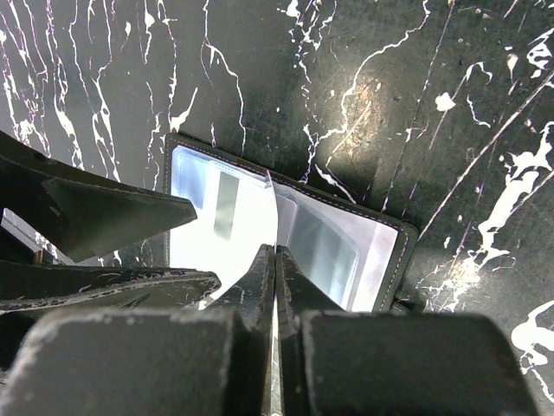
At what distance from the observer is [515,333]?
13.9cm

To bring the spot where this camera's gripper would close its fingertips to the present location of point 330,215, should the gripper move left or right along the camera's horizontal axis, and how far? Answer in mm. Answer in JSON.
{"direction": "right", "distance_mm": 27}

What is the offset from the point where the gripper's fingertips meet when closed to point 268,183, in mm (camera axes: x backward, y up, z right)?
(-34, 35, -4)

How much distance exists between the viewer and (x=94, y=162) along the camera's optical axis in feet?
0.91

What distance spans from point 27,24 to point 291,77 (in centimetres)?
24.8

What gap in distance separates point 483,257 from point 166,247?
0.684 ft

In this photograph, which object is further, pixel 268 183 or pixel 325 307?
pixel 268 183

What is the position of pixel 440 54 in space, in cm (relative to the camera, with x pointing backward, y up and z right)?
(-12.2, 5.7, 5.8)

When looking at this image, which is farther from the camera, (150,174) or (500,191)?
(150,174)

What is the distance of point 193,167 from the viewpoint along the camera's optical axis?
210mm

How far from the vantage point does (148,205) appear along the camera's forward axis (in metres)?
0.19

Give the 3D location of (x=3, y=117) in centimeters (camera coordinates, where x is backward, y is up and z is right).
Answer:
(-34.7, 9.7, -28.6)

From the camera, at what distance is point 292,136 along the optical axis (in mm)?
167

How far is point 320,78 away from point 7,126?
0.36 meters

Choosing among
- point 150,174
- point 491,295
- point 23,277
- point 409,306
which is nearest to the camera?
point 23,277

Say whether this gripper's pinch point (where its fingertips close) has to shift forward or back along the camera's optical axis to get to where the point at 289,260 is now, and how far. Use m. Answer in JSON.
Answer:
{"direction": "back", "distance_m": 0.025}

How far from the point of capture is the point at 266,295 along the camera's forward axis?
0.296 feet

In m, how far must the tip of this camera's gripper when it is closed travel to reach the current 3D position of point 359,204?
0.05

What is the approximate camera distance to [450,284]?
0.15 metres

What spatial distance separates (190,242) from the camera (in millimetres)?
239

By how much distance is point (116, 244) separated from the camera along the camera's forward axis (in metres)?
0.20

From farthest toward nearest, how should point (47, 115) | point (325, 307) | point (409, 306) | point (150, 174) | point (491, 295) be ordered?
point (47, 115), point (150, 174), point (409, 306), point (491, 295), point (325, 307)

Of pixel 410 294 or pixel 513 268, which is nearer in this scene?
pixel 513 268

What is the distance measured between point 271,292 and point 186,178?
0.14 meters

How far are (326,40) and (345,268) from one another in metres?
0.11

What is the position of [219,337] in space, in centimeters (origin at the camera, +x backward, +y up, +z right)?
(-3.4, -1.3, -0.6)

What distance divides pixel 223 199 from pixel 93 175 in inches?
2.81
